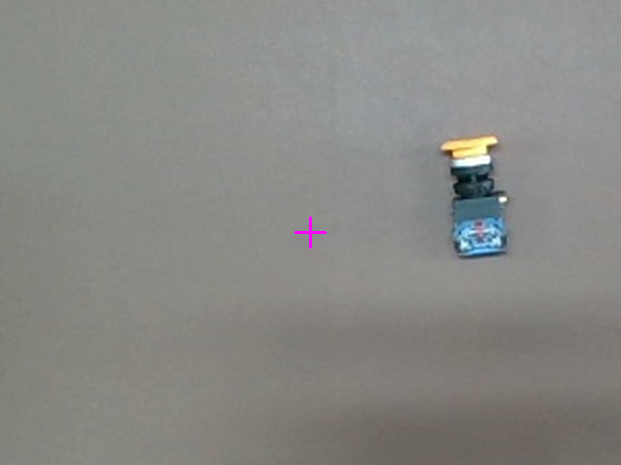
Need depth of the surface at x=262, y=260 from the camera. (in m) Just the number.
0.591
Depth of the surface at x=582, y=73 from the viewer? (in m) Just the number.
0.540
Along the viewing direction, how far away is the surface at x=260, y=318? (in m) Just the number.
0.595
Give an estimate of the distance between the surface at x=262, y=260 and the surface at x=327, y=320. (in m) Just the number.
0.063
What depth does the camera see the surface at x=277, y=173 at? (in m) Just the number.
0.584
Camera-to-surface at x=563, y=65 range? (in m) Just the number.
0.542
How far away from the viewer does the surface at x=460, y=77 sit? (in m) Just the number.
0.556
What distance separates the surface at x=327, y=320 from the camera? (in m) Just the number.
0.586
